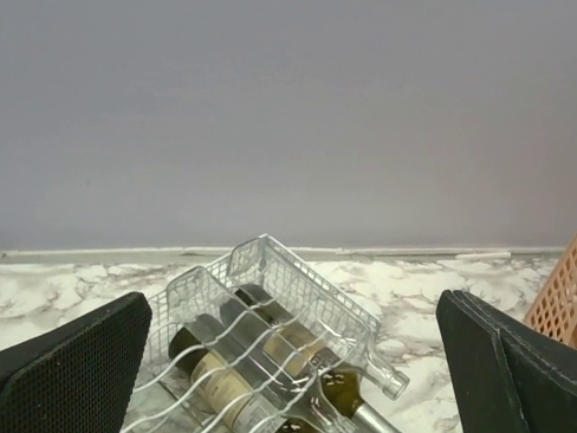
Q: Distance from camera to the spot at x=192, y=28: does it exceed 20 in? Answer in JSON.
A: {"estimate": true}
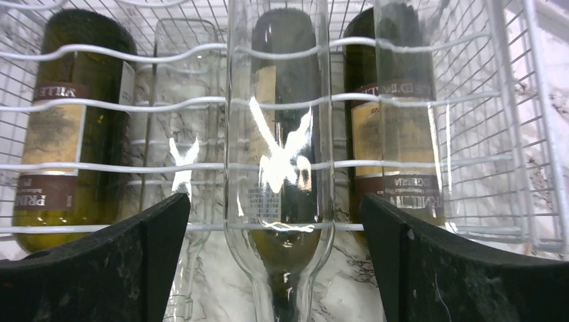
Q: Distance from camera to the spot at x=106, y=88: does it exceed 13 in? Answer in JSON.
A: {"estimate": false}
